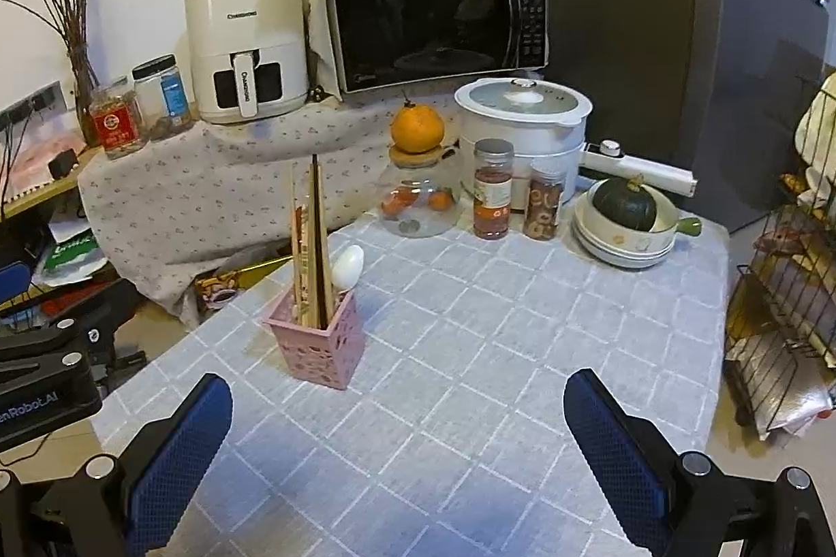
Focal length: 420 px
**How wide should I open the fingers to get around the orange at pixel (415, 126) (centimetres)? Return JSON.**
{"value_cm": 7.8}

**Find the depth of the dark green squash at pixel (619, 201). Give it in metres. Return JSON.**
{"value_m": 0.533}

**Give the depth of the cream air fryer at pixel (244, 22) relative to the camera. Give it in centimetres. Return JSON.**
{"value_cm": 62.7}

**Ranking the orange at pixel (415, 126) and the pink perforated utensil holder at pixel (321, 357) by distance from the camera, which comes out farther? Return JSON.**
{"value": "orange"}

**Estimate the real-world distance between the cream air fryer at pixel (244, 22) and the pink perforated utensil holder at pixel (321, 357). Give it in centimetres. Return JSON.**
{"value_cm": 59.8}

